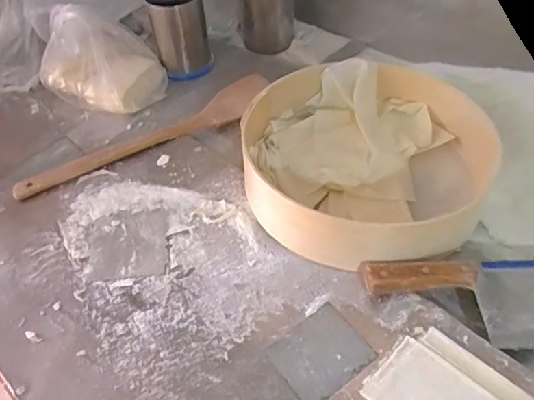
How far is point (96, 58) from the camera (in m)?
0.696
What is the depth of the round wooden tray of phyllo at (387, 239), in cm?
60.5
